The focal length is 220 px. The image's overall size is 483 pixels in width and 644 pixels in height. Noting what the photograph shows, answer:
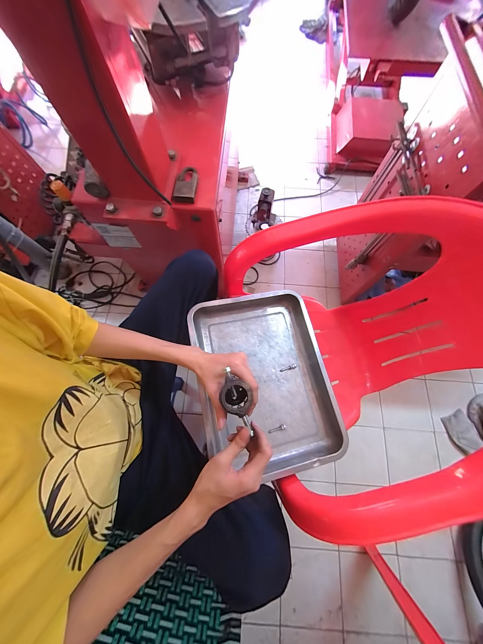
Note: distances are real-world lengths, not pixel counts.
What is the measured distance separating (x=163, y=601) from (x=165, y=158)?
108.2 cm

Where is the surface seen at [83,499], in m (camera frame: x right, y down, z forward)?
(-0.201, 0.226, 0.277)

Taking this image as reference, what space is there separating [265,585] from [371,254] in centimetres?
84.9

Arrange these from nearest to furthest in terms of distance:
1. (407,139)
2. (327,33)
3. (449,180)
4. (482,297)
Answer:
(482,297) → (449,180) → (407,139) → (327,33)

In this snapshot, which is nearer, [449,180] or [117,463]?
[117,463]

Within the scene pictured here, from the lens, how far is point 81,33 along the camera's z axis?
25.8 centimetres

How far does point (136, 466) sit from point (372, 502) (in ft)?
1.404

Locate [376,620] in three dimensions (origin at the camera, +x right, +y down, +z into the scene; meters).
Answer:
(0.449, 0.993, 0.724)

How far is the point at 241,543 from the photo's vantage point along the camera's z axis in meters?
0.383

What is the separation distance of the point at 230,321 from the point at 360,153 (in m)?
1.345

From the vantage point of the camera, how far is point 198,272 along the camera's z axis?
51.4cm

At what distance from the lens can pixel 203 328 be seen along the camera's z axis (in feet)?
1.791

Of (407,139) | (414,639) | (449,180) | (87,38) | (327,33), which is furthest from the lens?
(327,33)

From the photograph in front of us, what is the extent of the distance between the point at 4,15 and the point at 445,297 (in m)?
0.746

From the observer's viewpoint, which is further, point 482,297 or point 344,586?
point 344,586

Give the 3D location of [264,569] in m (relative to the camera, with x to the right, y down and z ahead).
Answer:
(0.038, 0.404, 0.355)

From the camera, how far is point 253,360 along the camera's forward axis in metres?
0.535

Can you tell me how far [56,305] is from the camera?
1.094ft

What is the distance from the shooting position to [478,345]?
35.7cm

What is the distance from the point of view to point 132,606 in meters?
0.502

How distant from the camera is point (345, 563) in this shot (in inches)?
30.08

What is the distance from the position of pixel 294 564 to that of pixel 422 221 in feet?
3.562
